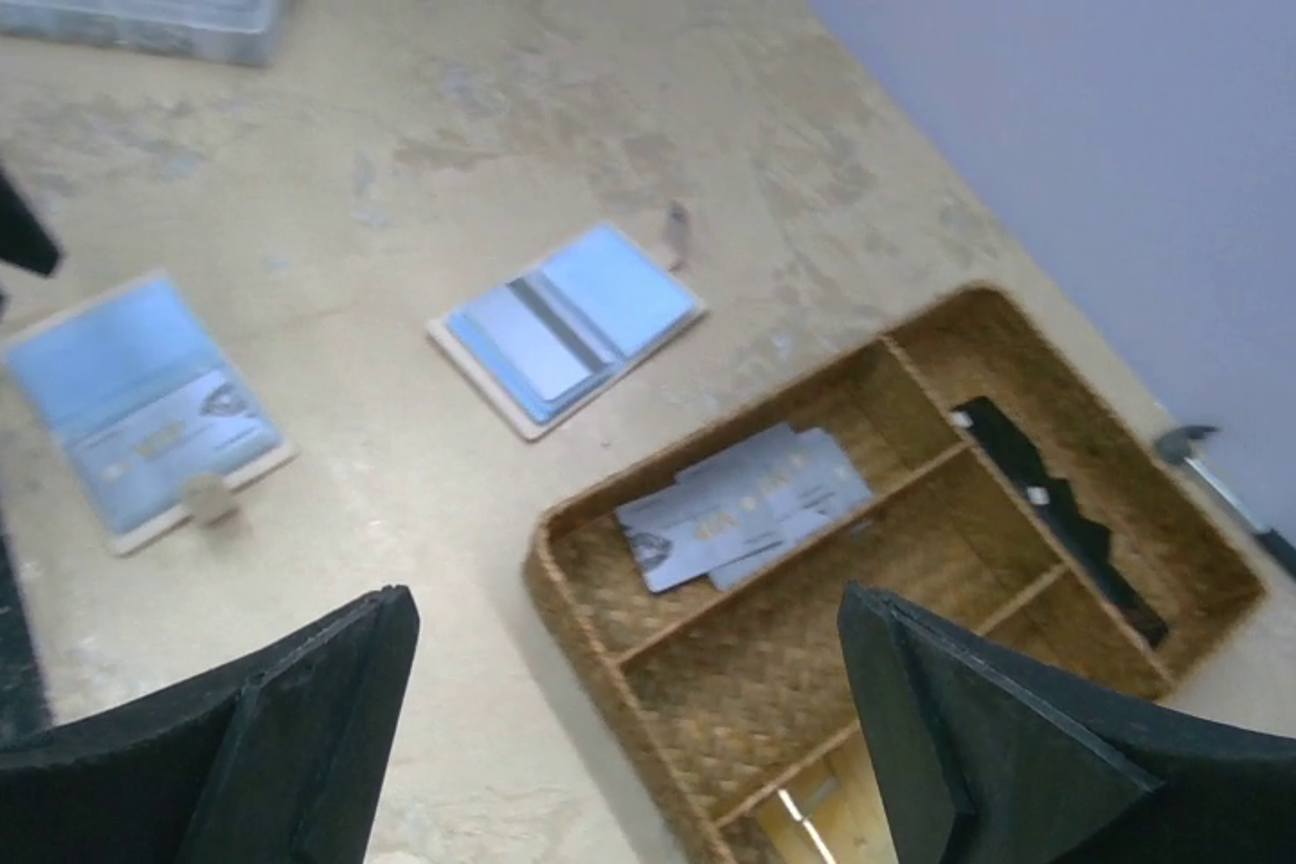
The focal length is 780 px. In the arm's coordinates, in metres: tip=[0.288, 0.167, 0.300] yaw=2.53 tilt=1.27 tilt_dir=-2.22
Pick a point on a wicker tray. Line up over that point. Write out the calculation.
Wicker tray: at (711, 674)
Going straight down, the gripper lands at: (543, 800)
Offset right in the picture: about 0.088 m
Offset up in the picture: about 0.064 m
Picture right, in the arm's axes = (cos(yaw), sin(yaw)) = (cos(2.53), sin(2.53)) = (-0.819, 0.574)
Picture up, in the arm's axes = (-sin(yaw), cos(yaw)) = (-0.574, -0.819)
Move = offset right * picture right + offset up * picture up = 0.088 * (-0.819, 0.574) + 0.064 * (-0.574, -0.819) = (-0.109, -0.002) m
Target = tip + move = (0.288, 0.167) + (-0.109, -0.002) = (0.179, 0.165) m
Length of the move = sqrt((-0.109)^2 + (-0.002)^2) = 0.109 m
Lined up to begin with (within 0.02 m)? 0.109 >= 0.02, so no
